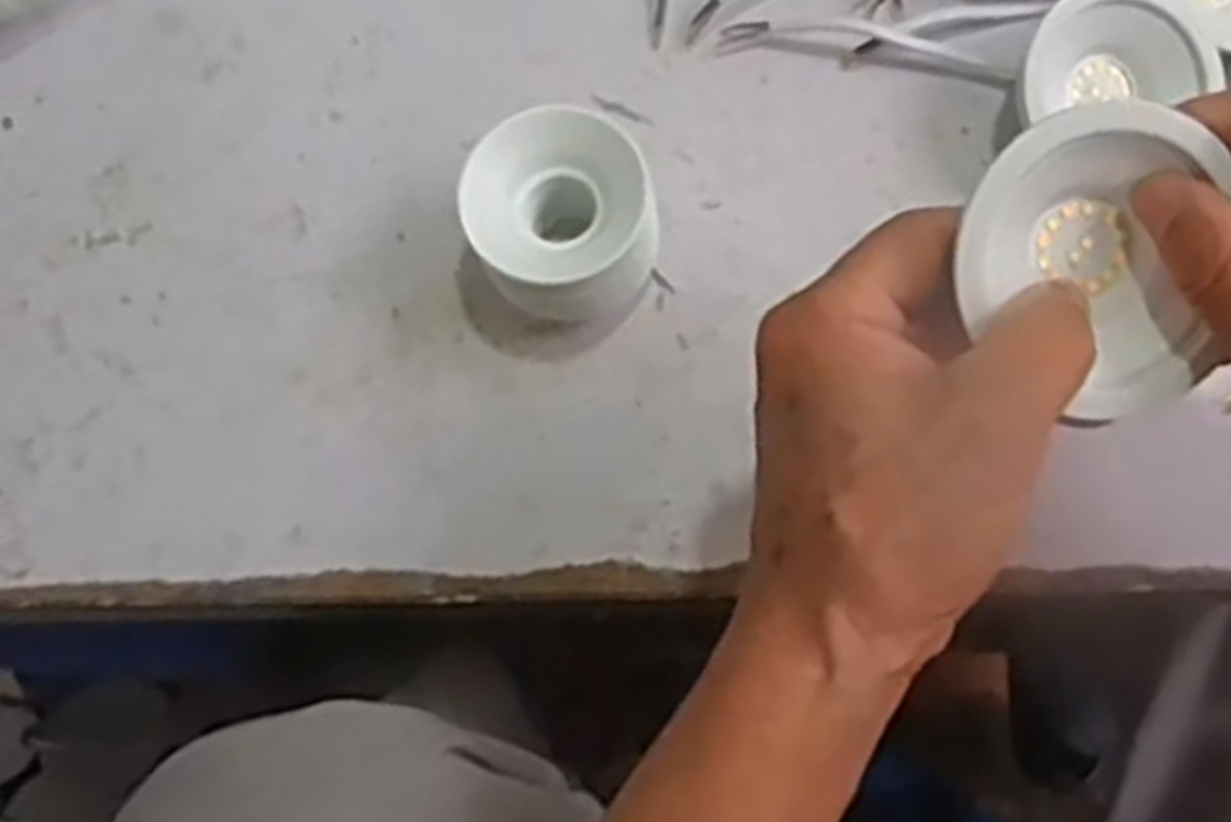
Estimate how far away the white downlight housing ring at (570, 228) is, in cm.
42.6
